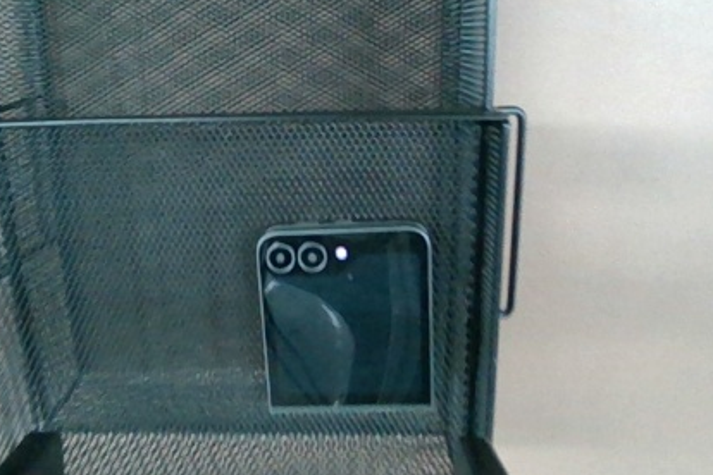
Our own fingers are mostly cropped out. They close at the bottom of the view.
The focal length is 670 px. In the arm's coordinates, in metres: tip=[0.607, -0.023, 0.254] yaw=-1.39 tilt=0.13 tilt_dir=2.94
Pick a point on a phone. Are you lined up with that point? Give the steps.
Phone: at (345, 286)
Spot straight below the gripper: (294, 287)
Error right in the picture ≈ 0.022 m
Error up in the picture ≈ 0.001 m
Picture right, in the arm's axes = (cos(yaw), sin(yaw)) = (cos(-1.39), sin(-1.39)) = (0.180, -0.984)
Picture up, in the arm's axes = (-sin(yaw), cos(yaw)) = (0.984, 0.180)
Move = error right · picture right + error up · picture up = 0.022 · (0.180, -0.984) + 0.001 · (0.984, 0.180) = (0.005, -0.021) m
Goal = tip + move = (0.607, -0.023) + (0.005, -0.021) = (0.612, -0.044) m
Length of the move = √(0.005² + (-0.021)²) = 0.022 m
Lined up (within 0.02 m)? 0.022 ≥ 0.02, so no
